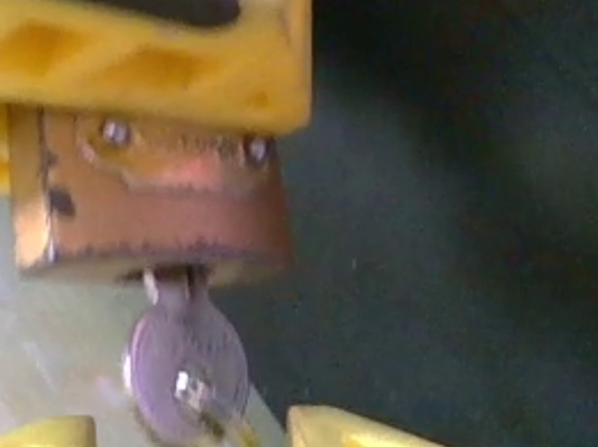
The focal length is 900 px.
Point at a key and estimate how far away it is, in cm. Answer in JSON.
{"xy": [186, 377], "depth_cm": 9.1}
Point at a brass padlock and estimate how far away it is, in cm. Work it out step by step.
Location: (120, 200)
Edges: (145, 269), (155, 121)
Span in the image = √((155 - 145)² + (269 - 121)²) = 148 px
Physical span ≈ 1.5 cm
Distance from the camera = focal length · physical span / span in the image = 900 · 1.5 / 148 = 9.1 cm
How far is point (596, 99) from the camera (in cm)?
9.5
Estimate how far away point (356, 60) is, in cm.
11.8
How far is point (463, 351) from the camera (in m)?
0.12
